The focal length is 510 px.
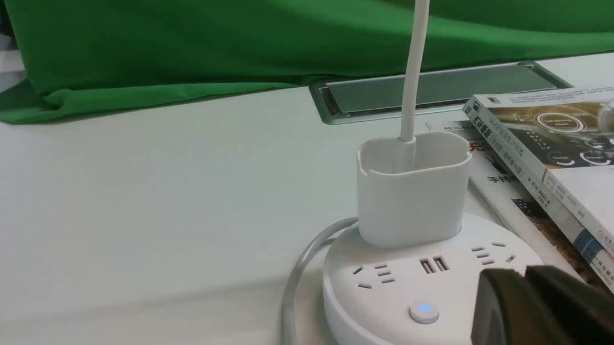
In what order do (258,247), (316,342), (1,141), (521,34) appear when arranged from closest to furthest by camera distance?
(316,342)
(258,247)
(1,141)
(521,34)

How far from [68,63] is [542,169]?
50.9 centimetres

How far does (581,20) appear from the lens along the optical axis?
2.149ft

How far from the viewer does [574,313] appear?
92 mm

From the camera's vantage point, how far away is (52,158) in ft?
1.643

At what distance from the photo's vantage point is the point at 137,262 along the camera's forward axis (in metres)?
0.369

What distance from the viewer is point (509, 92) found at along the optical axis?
573 mm

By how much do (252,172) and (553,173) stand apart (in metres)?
0.246

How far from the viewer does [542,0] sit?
0.634 metres

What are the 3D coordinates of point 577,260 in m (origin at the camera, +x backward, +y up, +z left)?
(-0.337, -0.059, -0.180)

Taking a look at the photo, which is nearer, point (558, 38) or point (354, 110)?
point (354, 110)

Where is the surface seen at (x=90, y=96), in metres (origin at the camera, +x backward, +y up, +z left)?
(-0.588, 0.086, 0.243)

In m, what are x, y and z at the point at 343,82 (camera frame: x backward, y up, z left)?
(-0.616, 0.109, -0.044)

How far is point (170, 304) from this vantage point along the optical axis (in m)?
0.332

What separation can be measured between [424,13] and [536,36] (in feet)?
1.425

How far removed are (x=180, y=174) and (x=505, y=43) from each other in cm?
43.2

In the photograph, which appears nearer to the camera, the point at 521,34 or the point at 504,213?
the point at 504,213

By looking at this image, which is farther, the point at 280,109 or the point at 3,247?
the point at 280,109

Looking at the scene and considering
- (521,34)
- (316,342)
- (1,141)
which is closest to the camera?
(316,342)

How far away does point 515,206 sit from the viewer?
0.391m

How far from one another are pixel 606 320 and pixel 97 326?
0.305 meters

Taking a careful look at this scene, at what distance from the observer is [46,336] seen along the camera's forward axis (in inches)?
12.49

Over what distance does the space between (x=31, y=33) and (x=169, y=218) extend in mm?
310
